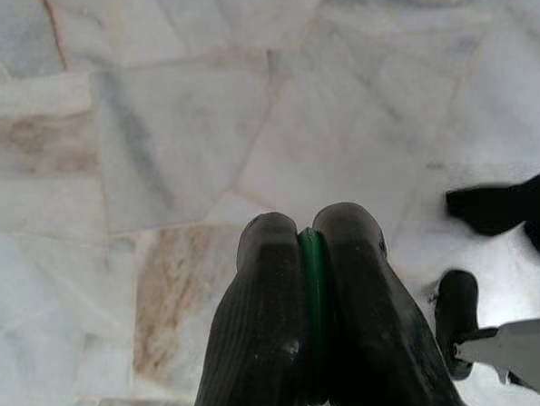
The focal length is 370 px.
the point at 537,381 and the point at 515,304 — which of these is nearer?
the point at 537,381

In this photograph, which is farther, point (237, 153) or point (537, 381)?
point (237, 153)

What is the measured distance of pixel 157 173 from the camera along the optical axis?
27.12 inches

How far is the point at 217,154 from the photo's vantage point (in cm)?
69.0

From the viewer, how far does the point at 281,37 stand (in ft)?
2.330

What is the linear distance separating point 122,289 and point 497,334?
0.597 metres

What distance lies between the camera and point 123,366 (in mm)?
660

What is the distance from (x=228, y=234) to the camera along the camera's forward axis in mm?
676

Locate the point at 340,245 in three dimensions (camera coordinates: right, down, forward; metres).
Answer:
(0.014, 0.008, 0.072)

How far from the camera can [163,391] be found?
65.5 centimetres

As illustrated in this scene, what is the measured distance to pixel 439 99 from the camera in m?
0.693

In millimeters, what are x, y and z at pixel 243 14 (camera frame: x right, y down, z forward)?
(-51, -364, 716)

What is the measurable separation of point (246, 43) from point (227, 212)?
0.327m

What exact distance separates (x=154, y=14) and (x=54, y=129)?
295 mm

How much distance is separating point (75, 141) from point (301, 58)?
1.495ft

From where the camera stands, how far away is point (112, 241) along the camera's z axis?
679 millimetres

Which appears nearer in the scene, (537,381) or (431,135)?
(537,381)
